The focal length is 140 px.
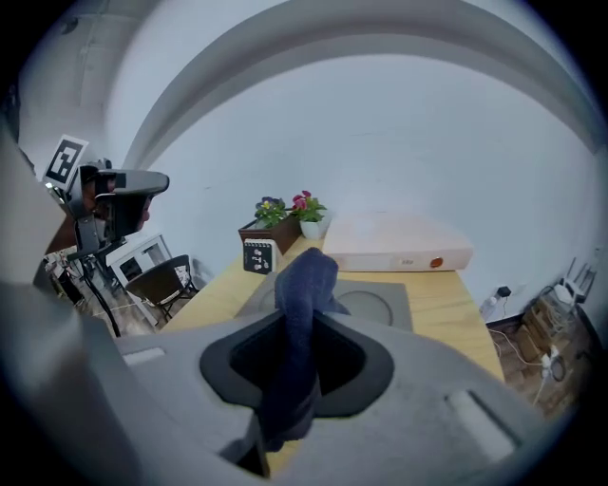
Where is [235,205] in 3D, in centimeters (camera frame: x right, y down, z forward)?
(-30.8, -16.3, 61.8)

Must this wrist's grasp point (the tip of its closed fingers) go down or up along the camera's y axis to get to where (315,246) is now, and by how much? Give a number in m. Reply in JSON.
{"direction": "up", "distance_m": 0.036}

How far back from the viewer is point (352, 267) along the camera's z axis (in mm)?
286

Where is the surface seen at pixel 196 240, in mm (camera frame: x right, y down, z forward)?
(-737, -1, 869)

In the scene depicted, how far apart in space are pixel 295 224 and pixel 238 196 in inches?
12.31

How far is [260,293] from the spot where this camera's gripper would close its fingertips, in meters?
0.140

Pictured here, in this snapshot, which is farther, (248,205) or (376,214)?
(248,205)

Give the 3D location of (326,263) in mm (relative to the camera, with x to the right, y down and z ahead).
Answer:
(19, 18, 109)

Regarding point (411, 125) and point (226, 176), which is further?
point (226, 176)

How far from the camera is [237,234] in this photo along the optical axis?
0.696 metres

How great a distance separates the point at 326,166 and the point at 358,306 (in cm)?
41.6

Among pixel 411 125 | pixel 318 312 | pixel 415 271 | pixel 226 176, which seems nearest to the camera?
pixel 318 312

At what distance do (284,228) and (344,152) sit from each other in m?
0.300

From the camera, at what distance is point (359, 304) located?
0.177 m

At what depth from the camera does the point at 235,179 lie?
1.828 feet

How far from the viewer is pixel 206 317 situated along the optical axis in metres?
0.247

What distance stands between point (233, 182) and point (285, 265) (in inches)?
17.81

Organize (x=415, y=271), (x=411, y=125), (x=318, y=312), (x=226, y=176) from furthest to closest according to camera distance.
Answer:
(x=226, y=176) > (x=411, y=125) > (x=415, y=271) > (x=318, y=312)

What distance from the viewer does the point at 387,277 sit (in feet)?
0.859

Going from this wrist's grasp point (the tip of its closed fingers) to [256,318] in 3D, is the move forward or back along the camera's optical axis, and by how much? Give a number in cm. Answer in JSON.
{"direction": "back", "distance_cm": 2.2}

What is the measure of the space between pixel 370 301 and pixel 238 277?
320 mm

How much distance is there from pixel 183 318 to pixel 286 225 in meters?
0.361

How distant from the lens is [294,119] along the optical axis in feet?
1.259

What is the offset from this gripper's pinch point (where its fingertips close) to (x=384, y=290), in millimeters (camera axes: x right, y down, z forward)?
(125, 19, 77)

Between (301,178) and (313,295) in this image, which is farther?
(301,178)

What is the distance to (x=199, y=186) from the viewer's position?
64.1cm

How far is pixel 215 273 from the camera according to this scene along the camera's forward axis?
970 mm
